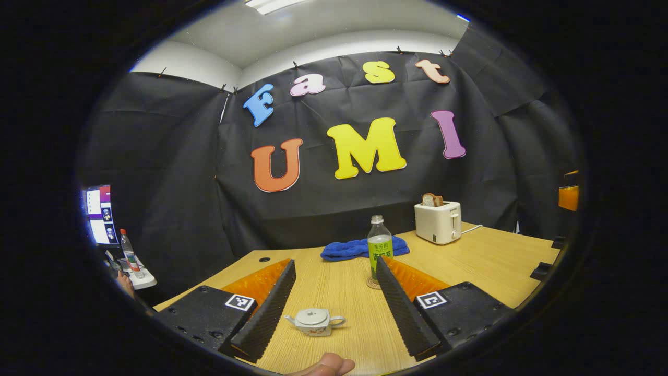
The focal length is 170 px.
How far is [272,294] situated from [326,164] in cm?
71.6

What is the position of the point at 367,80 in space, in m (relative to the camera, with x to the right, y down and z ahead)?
(0.199, -0.725, 0.747)

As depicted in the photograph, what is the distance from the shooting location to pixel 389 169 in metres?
0.70

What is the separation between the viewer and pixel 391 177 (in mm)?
699

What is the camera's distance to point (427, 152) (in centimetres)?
66.2

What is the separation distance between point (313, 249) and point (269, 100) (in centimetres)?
103.1

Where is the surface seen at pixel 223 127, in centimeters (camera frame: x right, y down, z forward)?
(-74.6, -49.6, 87.2)

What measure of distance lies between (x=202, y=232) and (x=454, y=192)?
4.212 ft

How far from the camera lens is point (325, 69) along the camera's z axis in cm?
80.6

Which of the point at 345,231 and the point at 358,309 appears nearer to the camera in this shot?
the point at 358,309

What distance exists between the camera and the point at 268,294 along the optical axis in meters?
0.08

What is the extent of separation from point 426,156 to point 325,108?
1.899ft

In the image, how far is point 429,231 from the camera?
52.7cm

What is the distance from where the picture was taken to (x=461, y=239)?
0.46m

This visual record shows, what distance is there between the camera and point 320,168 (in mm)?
768

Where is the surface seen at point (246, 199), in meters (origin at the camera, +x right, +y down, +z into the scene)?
(-0.457, 0.049, 0.796)

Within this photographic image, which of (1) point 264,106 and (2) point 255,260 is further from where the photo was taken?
(1) point 264,106

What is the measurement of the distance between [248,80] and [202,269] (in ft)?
5.11

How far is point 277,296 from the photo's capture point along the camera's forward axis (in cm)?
8.6

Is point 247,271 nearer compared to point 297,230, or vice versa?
point 247,271

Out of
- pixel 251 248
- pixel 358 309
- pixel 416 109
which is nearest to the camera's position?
pixel 358 309

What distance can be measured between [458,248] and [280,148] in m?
0.93

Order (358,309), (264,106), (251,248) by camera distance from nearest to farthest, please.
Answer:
(358,309), (251,248), (264,106)
